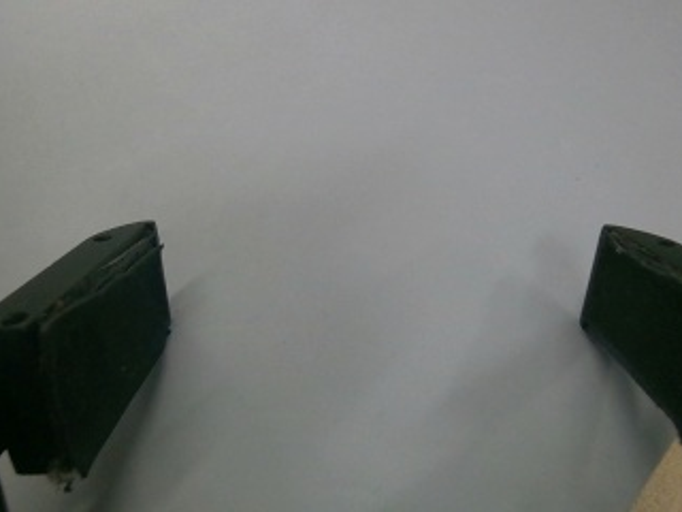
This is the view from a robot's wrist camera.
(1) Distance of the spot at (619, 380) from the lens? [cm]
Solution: 9.2 cm
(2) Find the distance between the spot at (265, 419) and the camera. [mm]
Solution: 87 mm
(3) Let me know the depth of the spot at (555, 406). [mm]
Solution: 89 mm
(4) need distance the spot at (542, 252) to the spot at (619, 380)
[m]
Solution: 0.032 m
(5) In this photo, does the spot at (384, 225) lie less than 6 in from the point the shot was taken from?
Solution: yep
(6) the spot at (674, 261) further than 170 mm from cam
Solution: nope
